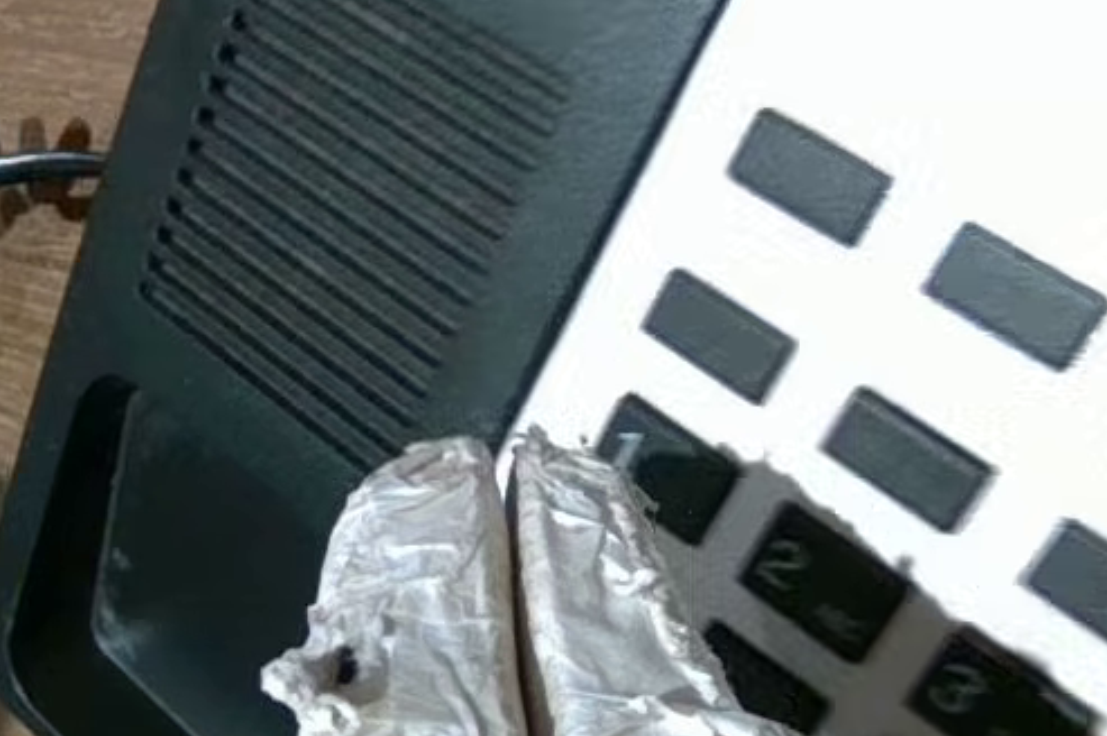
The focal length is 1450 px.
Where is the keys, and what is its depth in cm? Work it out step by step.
Location: (908, 456)
Endpoints: (840, 418), (970, 502)
Span in pixels = √((970 − 840)² + (502 − 418)²) = 155 px
Real span ≈ 1.4 cm
Depth = focal length × real span / span in pixels = 1450 × 1.4 / 155 = 13.1 cm
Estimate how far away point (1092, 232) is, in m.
0.119
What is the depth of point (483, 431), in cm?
16.1
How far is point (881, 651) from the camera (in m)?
0.138
